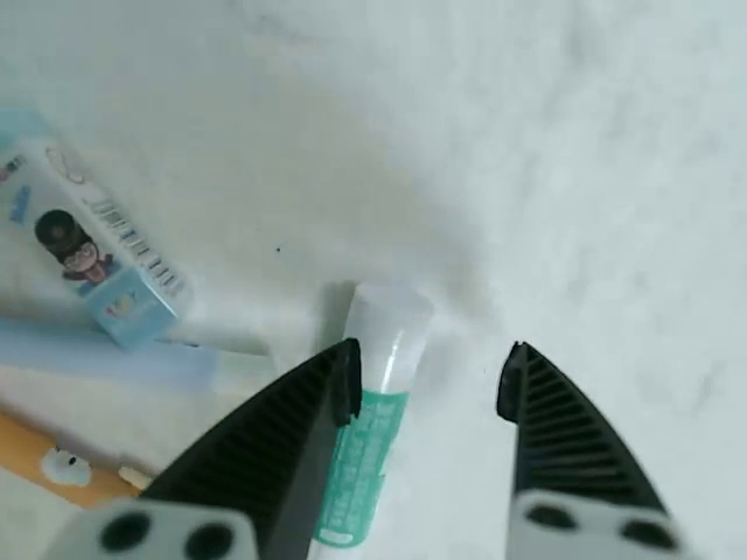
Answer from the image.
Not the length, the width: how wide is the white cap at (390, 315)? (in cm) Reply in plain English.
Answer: Somewhere near 2.1cm.
